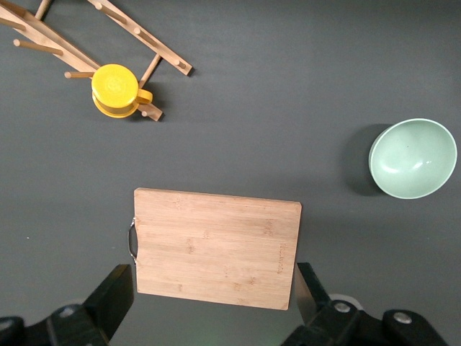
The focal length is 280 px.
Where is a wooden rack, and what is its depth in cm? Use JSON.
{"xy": [122, 25], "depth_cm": 45.7}
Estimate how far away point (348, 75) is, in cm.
48.6
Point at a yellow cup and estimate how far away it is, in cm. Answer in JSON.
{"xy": [116, 90], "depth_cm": 42.3}
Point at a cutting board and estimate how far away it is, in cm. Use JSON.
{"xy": [216, 246], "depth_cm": 56.7}
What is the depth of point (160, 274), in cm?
59.5
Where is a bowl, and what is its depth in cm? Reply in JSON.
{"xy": [413, 158], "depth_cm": 49.9}
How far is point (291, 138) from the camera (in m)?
0.520
